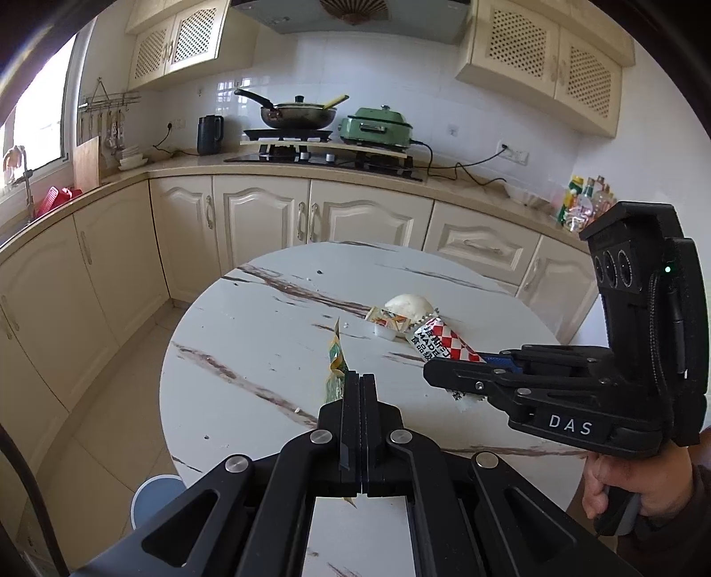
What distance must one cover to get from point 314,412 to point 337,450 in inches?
7.01

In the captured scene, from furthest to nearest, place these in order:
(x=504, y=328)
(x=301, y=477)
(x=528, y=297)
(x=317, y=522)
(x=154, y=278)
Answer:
(x=154, y=278) → (x=528, y=297) → (x=504, y=328) → (x=317, y=522) → (x=301, y=477)

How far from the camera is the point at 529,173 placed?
1116 mm

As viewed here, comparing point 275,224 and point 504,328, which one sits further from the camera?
point 275,224

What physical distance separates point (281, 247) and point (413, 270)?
652 mm

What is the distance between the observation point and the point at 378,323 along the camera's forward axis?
1.092 feet

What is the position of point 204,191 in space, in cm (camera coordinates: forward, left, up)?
(90.9, 59.7, 46.2)

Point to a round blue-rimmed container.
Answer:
(155,492)

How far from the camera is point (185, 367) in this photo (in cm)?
26.0

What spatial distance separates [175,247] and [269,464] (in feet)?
4.43

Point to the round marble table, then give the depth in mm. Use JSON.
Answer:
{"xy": [249, 400], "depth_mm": 247}

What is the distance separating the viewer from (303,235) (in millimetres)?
960

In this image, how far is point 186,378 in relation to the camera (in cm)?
25.0

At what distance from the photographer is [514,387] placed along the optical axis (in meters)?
0.12

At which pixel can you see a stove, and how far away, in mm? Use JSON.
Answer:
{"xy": [320, 151], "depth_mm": 955}

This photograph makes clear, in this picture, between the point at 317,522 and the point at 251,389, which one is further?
the point at 251,389

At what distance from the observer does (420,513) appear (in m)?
0.05

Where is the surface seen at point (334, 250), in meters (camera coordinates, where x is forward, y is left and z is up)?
(0.521, 0.042, 0.111)

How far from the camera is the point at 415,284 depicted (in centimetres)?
46.1

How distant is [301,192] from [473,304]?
69.0 centimetres
